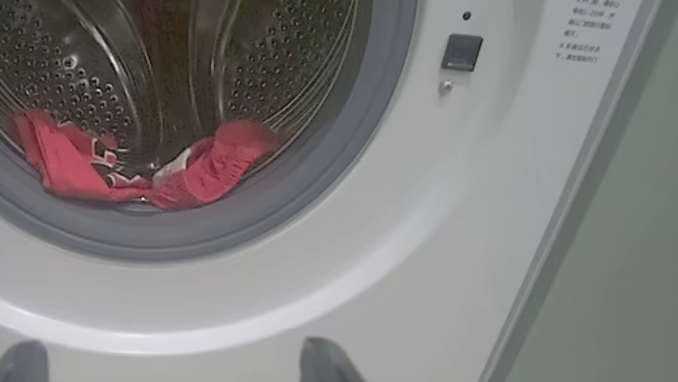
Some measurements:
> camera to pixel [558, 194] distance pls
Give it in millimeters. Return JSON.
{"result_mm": 526}
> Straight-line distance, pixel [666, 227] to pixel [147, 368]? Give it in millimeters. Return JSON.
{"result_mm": 437}
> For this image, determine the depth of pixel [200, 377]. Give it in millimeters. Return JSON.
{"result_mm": 527}
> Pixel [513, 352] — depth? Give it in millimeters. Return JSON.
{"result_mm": 611}
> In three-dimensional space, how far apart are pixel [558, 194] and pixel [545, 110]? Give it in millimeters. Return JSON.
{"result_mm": 70}
